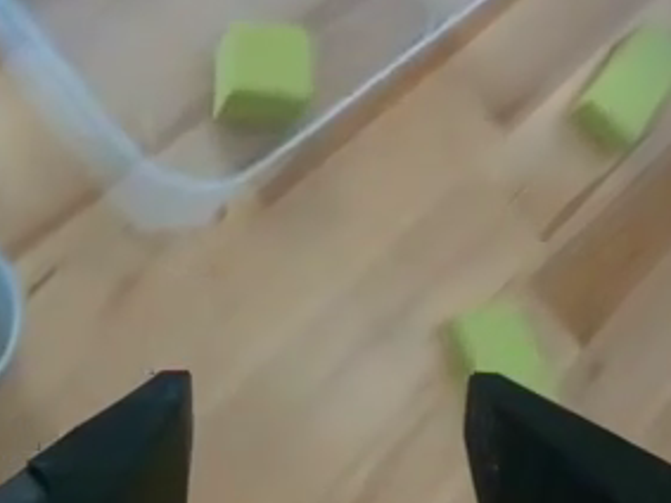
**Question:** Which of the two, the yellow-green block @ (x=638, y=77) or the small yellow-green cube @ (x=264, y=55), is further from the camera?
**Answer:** The yellow-green block is deeper.

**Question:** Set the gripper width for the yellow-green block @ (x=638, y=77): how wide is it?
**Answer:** It measures about 3 cm.

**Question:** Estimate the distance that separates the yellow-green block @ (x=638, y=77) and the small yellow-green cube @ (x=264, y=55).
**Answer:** About 19 cm.

